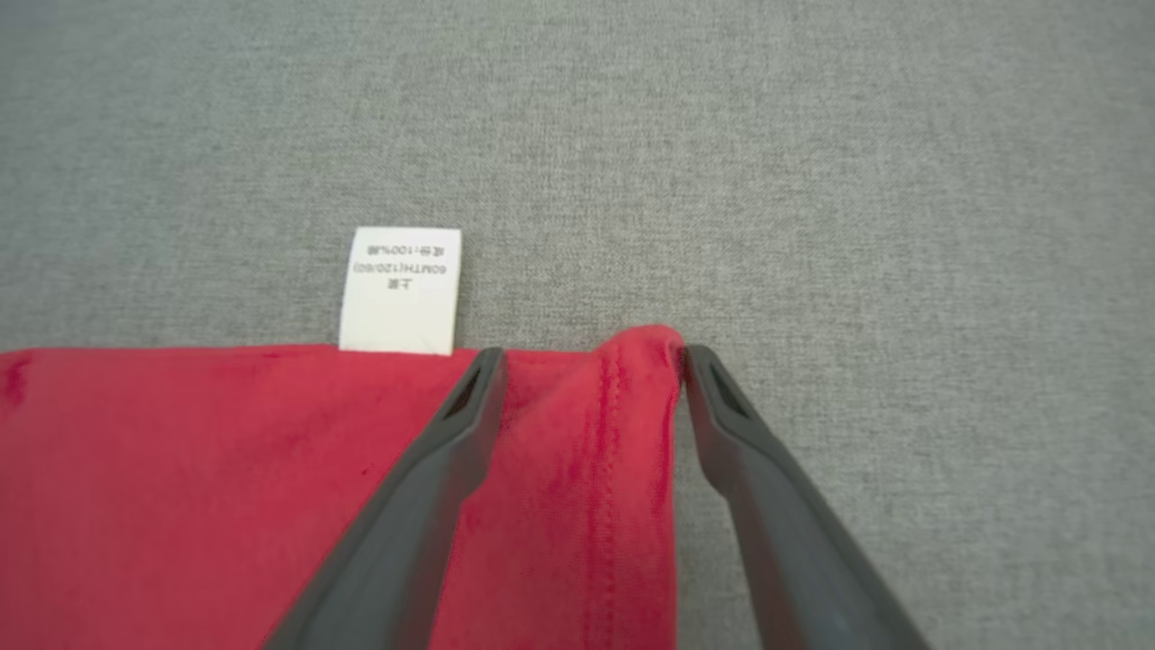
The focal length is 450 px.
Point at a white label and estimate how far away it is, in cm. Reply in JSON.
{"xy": [399, 308], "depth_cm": 11.0}
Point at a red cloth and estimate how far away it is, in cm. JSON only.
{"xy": [198, 459], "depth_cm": 10.2}
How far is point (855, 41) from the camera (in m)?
0.141
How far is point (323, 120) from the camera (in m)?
0.132
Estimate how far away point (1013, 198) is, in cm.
12.6
